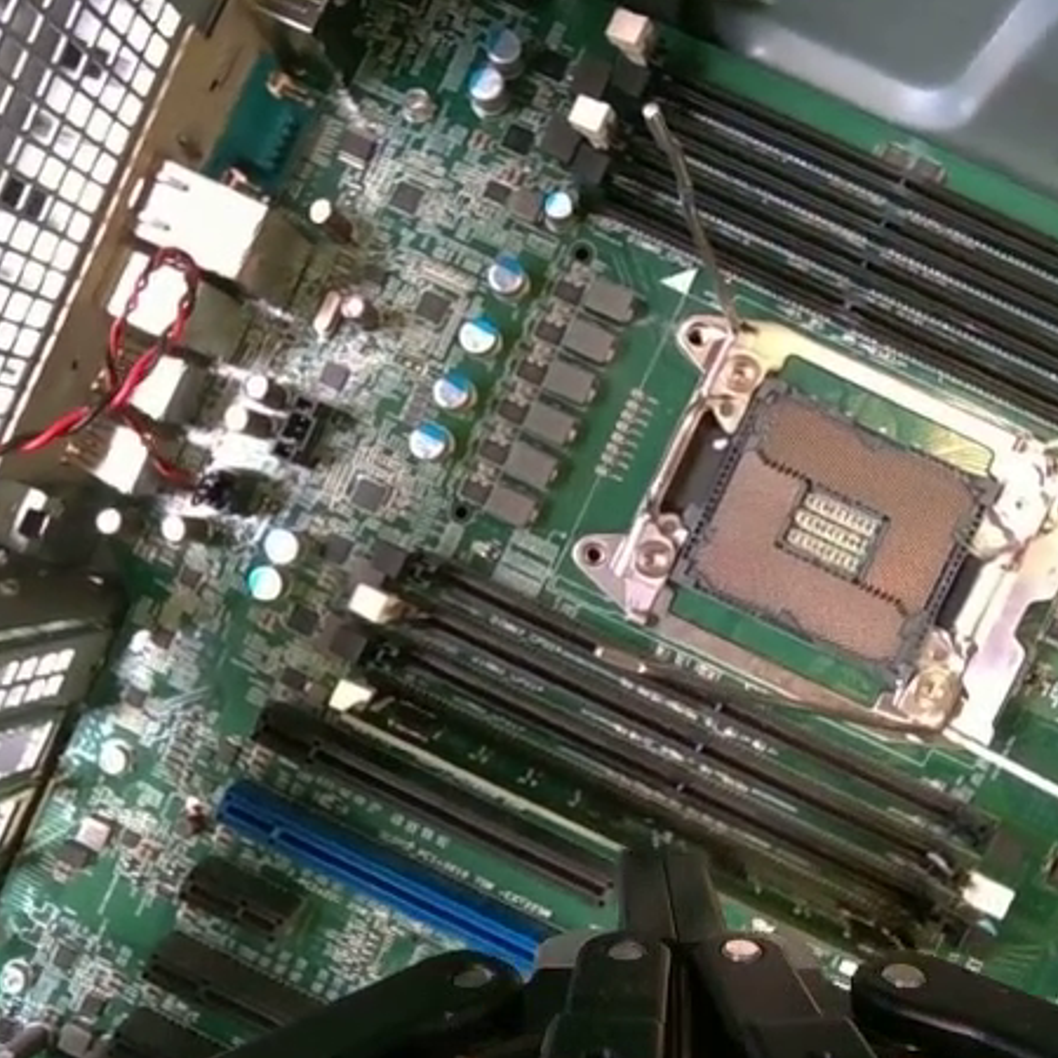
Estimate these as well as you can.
grip width for the empty CPU socket: 5.8 cm.
camera-to-empty CPU socket distance: 21.3 cm.
